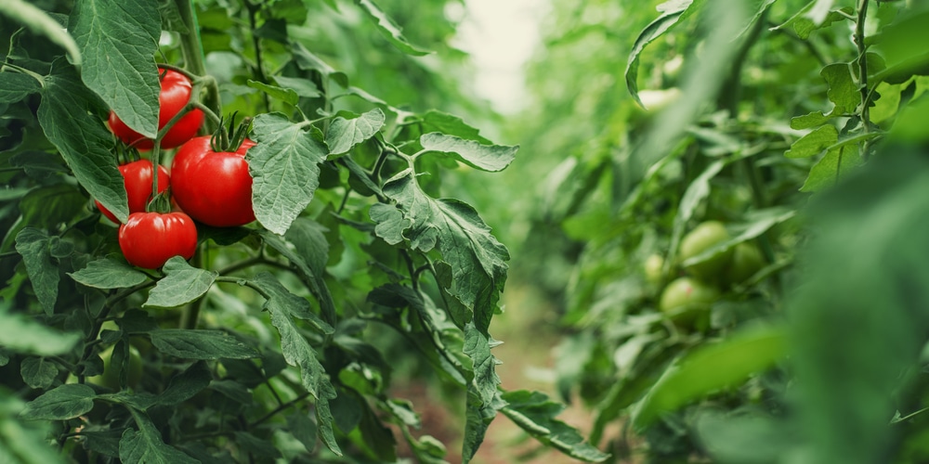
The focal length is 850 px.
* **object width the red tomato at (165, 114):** 6.4 centimeters
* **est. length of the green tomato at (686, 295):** 7.4 centimeters
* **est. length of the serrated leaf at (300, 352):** 13.6 centimeters
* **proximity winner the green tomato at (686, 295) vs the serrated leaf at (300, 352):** the serrated leaf
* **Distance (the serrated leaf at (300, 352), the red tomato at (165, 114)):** 20.5 centimeters
